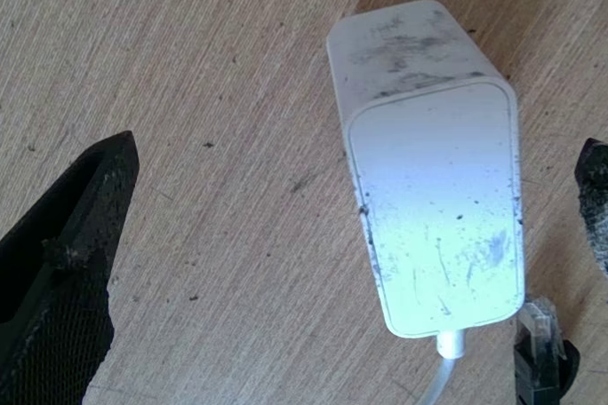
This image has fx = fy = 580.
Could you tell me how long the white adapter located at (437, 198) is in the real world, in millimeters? About 67 mm, I think.
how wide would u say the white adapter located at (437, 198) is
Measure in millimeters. Roughly 27 mm.
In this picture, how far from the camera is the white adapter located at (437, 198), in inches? Looks like 3.9 in.
